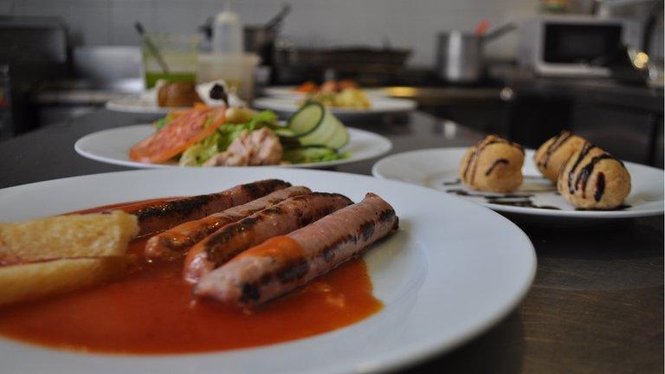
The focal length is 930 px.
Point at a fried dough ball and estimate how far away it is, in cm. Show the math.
Location: (594, 179)
Endpoints: (560, 170), (629, 190)
Apparent size = sqrt((629 - 560)**2 + (190 - 170)**2) = 72 px
Physical size ~ 5.0 cm
Depth = focal length * physical size / apparent size = 930 * 5.0 / 72 = 64.6 cm
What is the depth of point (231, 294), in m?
0.481
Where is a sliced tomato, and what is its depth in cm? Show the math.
Location: (178, 135)
Endpoints: (132, 159), (225, 110)
Apparent size = sqrt((225 - 132)**2 + (159 - 110)**2) = 105 px
Physical size ~ 9.1 cm
Depth = focal length * physical size / apparent size = 930 * 9.1 / 105 = 80.6 cm
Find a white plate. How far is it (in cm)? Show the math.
Location: (131, 135)
Endpoints: (74, 145), (390, 148)
Apparent size = sqrt((390 - 74)**2 + (148 - 145)**2) = 316 px
Physical size ~ 28.2 cm
Depth = focal length * physical size / apparent size = 930 * 28.2 / 316 = 83.0 cm
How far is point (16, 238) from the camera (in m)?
0.511
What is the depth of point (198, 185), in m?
0.644
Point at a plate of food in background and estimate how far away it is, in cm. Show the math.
Location: (235, 139)
Endpoints: (74, 145), (386, 139)
Apparent size = sqrt((386 - 74)**2 + (145 - 139)**2) = 312 px
Physical size ~ 27.4 cm
Depth = focal length * physical size / apparent size = 930 * 27.4 / 312 = 81.7 cm
